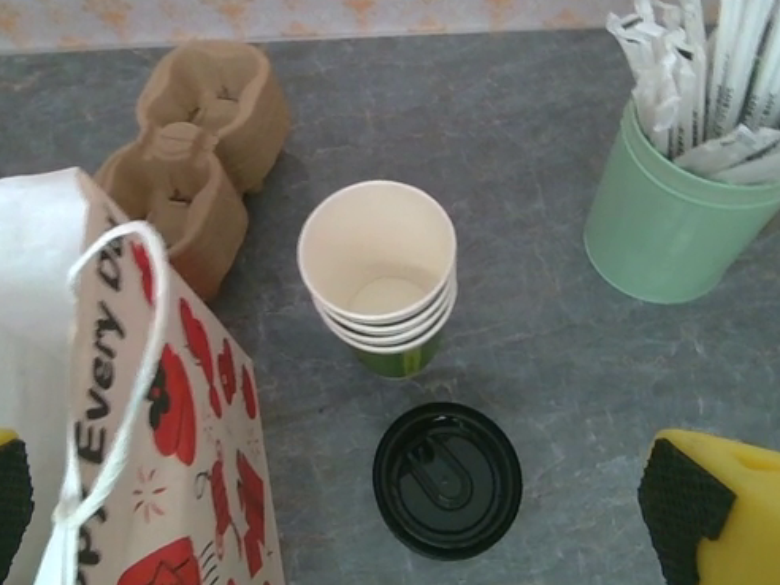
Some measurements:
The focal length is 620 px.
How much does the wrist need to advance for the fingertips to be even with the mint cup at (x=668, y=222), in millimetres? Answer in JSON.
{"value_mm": 277}
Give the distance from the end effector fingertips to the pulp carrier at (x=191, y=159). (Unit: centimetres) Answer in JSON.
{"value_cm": 40.4}
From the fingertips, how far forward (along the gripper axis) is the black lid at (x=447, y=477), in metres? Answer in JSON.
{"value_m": 0.213}
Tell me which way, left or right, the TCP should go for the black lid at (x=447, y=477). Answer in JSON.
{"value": "right"}
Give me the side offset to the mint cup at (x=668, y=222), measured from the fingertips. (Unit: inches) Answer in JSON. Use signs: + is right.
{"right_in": 8.2}
